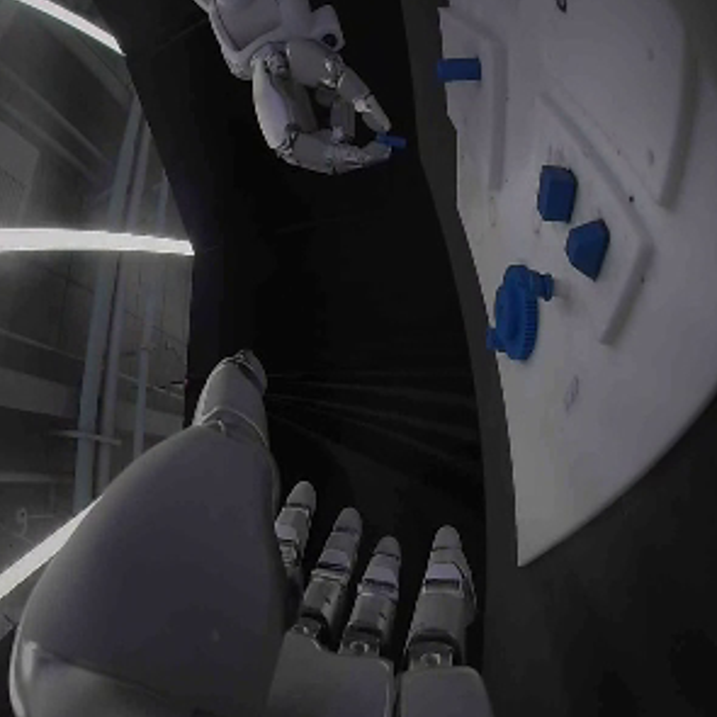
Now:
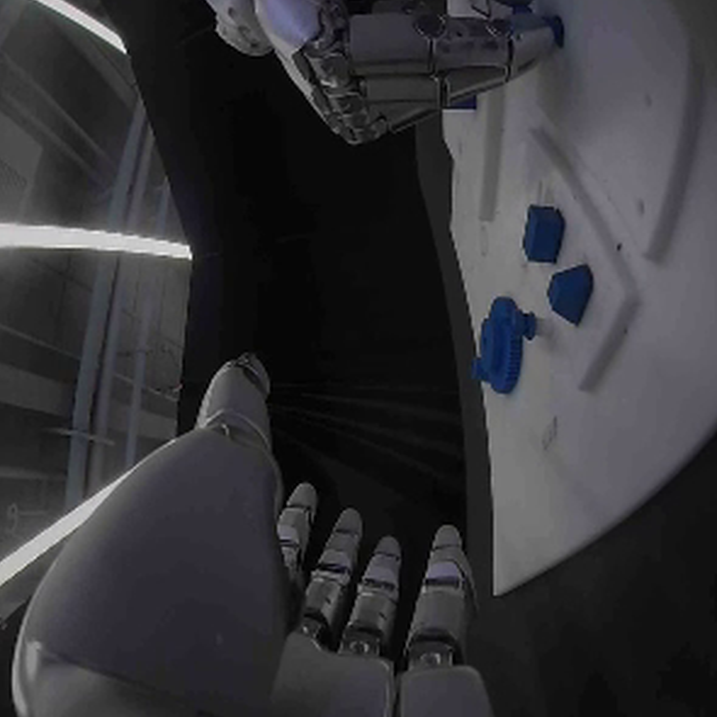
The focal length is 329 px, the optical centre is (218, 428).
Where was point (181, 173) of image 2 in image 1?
[179, 169]
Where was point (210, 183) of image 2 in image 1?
[209, 177]
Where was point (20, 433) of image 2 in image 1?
[26, 438]
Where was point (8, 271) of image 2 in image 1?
[9, 275]
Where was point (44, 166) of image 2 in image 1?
[42, 170]
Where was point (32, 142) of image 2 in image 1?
[29, 146]
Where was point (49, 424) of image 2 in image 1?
[55, 426]
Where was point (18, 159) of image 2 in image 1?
[15, 164]
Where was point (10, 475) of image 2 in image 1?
[18, 479]
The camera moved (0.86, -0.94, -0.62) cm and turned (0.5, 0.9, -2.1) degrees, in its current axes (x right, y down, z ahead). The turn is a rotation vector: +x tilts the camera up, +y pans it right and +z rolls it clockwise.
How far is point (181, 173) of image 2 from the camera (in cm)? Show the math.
In image 1: (179, 169)
Lens distortion: too large to triangulate
Estimated depth ≈ 143.8 cm
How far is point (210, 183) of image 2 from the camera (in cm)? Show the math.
In image 1: (209, 177)
Lens distortion: too large to triangulate
Estimated depth ≈ 143.7 cm
